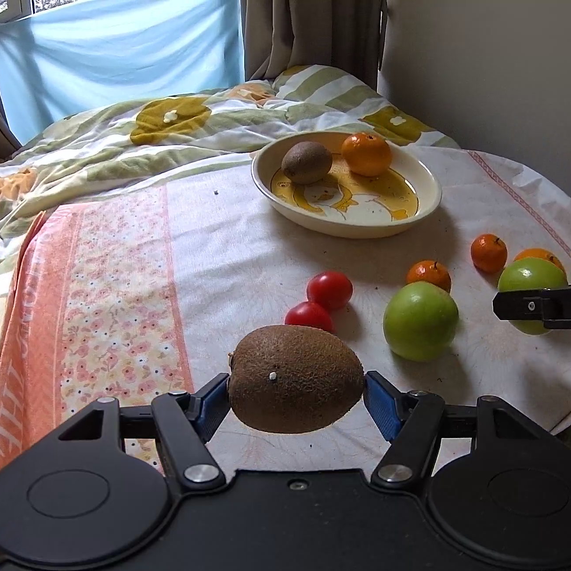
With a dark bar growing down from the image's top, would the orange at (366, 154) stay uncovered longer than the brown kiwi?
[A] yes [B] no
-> [B]
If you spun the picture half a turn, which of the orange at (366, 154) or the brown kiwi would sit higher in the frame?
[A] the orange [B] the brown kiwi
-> [B]
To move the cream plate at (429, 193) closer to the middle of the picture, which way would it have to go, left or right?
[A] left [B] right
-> [A]
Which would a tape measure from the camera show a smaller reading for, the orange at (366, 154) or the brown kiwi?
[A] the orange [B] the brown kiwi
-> [B]
